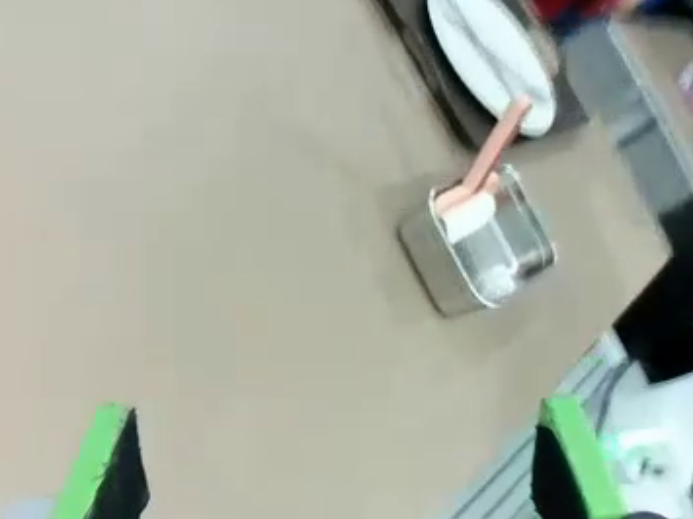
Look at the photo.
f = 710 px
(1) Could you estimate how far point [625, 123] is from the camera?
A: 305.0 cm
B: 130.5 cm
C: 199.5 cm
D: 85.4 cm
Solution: C
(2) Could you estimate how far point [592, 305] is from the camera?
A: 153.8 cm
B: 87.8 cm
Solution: B
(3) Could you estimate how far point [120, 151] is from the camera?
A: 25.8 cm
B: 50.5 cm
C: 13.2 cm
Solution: B
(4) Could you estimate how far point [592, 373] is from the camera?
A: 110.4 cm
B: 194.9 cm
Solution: A
